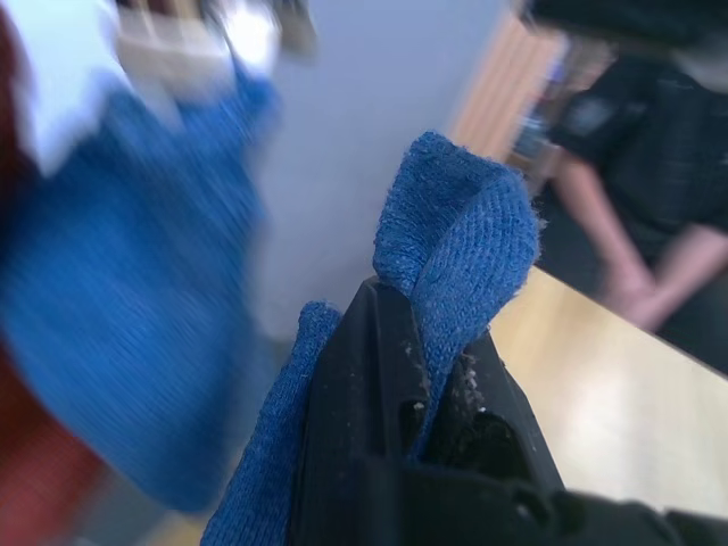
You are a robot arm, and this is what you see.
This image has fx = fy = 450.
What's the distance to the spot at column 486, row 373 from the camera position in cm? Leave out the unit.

6.5

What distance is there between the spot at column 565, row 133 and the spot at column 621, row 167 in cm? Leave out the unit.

13.1

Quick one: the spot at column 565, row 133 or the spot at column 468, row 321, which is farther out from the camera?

spot at column 565, row 133

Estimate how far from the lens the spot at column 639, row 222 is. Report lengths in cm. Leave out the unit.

89.9

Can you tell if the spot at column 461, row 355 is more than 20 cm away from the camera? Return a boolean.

False

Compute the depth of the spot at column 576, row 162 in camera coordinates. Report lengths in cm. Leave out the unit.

90.4

